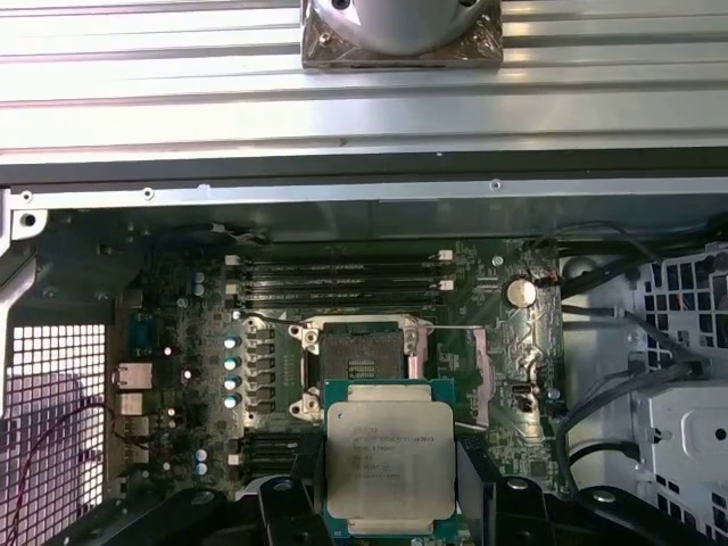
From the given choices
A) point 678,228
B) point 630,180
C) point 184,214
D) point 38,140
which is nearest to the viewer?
point 630,180

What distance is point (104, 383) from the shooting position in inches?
11.26

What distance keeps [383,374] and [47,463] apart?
0.656ft

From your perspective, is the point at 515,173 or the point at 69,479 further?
the point at 69,479

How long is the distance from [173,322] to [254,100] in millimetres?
184

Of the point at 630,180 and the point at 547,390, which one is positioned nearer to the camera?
the point at 630,180

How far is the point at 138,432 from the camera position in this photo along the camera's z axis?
0.304 metres

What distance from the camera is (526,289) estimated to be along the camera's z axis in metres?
0.316

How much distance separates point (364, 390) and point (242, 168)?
0.320 ft

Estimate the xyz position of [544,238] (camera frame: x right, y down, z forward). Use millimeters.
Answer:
(128, -28, 314)

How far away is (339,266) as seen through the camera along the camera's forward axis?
324 millimetres

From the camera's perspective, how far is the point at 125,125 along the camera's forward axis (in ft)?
1.173

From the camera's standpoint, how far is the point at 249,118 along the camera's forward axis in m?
0.358

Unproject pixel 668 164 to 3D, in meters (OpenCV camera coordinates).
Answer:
(0.120, -0.045, 0.175)

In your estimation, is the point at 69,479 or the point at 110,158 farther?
the point at 110,158

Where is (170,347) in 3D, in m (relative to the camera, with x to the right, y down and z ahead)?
(-0.136, 0.050, 0.321)

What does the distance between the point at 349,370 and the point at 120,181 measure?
0.632 feet

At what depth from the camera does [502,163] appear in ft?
0.579

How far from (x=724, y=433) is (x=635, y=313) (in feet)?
0.384

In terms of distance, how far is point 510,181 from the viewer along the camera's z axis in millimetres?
177

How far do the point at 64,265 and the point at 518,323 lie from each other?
277 mm

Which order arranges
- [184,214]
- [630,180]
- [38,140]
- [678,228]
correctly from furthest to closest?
[38,140]
[678,228]
[184,214]
[630,180]

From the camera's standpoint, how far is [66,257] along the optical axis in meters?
0.215
